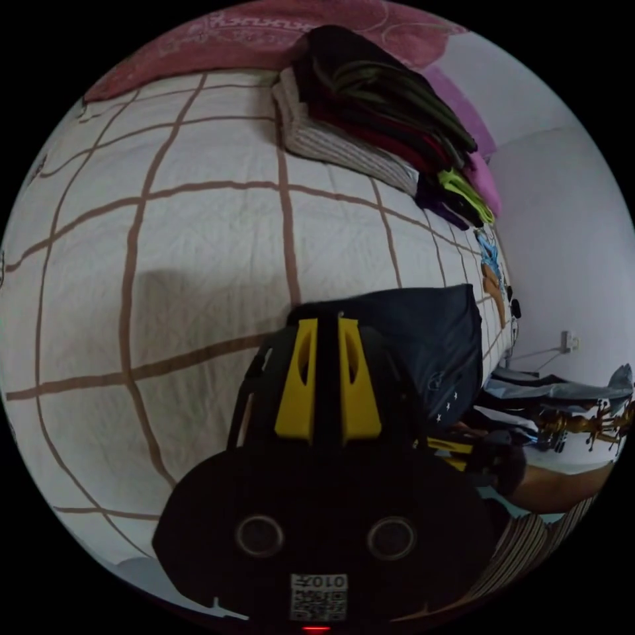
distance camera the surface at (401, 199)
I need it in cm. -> 35.2 cm.
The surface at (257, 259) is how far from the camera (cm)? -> 19.8 cm.
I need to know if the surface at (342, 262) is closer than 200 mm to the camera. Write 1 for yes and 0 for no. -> 0
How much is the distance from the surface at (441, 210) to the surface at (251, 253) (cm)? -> 54.4 cm.
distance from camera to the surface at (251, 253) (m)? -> 0.196 m.
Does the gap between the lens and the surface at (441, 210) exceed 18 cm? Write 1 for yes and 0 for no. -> 1
